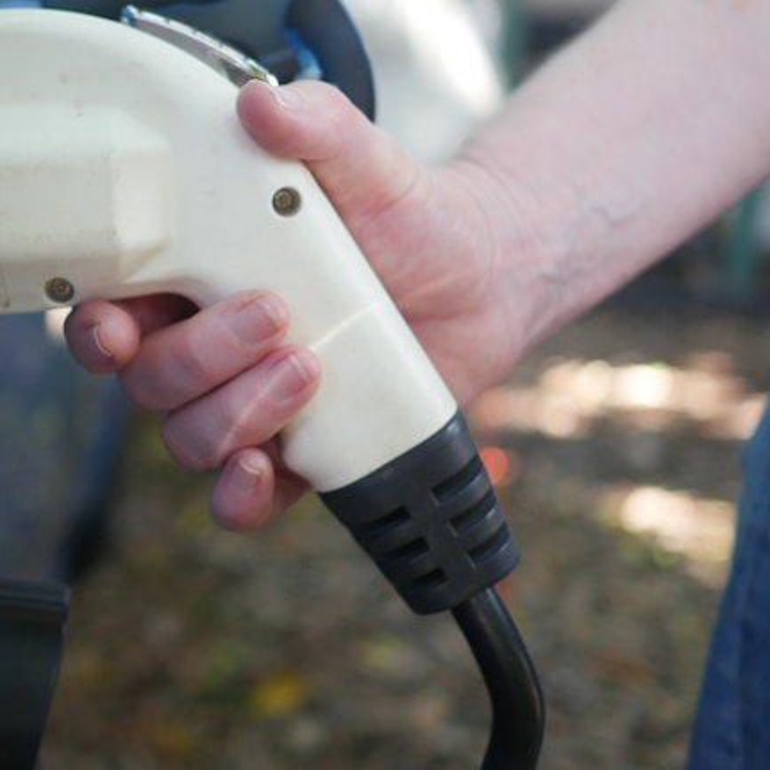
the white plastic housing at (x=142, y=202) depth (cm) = 59
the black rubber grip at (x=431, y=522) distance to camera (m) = 0.64
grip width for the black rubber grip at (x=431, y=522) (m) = 0.04
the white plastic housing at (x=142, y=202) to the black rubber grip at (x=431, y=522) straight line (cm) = 13
